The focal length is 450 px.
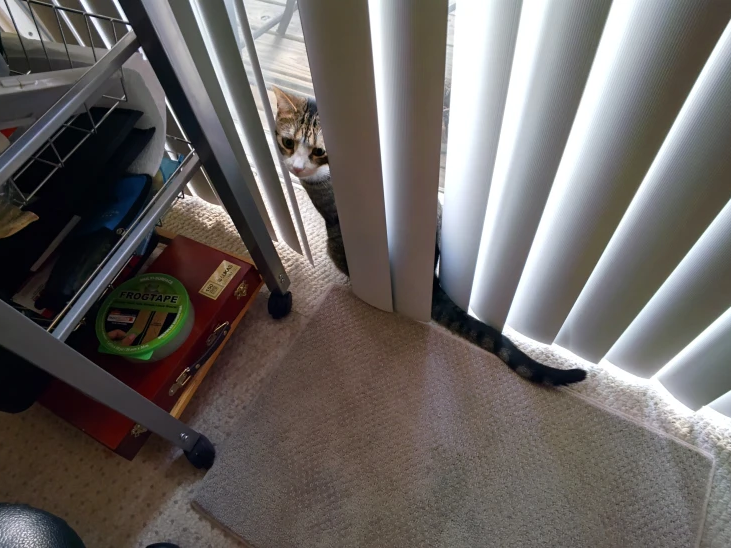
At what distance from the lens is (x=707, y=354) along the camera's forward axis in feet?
2.41

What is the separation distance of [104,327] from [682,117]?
0.93 meters

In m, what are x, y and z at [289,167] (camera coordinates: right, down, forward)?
(-0.14, -0.20, 0.84)

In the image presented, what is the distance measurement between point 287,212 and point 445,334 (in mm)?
448

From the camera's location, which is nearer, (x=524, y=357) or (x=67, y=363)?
(x=67, y=363)

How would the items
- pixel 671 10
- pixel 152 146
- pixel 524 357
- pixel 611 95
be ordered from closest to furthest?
pixel 671 10, pixel 611 95, pixel 152 146, pixel 524 357

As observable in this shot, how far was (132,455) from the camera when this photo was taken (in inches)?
32.3

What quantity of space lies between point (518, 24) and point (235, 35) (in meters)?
0.40

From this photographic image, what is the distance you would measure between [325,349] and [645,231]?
0.66 meters

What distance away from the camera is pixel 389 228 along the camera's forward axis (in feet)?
2.67

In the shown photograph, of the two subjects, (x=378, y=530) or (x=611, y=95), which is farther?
(x=378, y=530)

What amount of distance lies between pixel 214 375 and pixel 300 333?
0.68 feet

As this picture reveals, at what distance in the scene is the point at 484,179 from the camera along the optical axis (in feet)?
2.07

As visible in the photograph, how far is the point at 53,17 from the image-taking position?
0.81 metres

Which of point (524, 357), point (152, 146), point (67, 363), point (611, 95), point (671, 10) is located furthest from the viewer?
point (524, 357)

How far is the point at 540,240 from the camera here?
2.39ft

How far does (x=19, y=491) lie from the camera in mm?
892

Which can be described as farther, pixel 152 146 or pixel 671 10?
pixel 152 146

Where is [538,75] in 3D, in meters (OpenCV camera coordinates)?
(0.19, -0.21, 0.49)

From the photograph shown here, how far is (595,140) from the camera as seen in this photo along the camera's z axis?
20.6 inches

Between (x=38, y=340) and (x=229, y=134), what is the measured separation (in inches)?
17.6

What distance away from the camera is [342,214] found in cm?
81

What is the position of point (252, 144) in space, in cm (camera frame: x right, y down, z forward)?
(-21, -24, 83)
